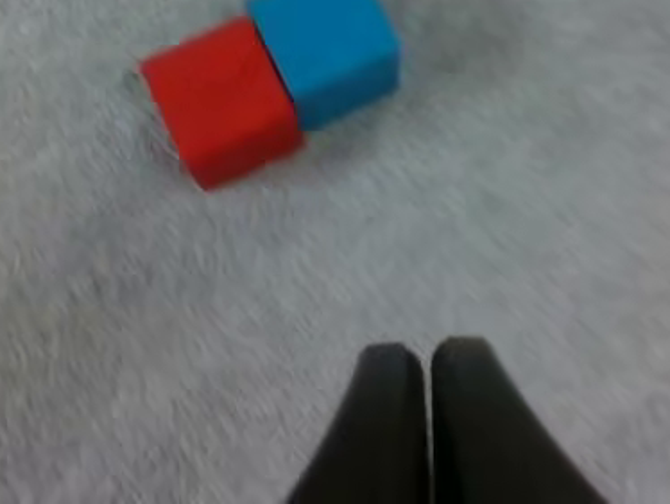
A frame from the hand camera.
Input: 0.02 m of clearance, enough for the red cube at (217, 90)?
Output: no
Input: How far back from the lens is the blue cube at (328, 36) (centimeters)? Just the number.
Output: 35.4
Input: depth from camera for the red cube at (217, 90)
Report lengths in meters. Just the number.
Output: 0.350
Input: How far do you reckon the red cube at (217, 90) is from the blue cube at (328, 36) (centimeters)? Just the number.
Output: 4.0
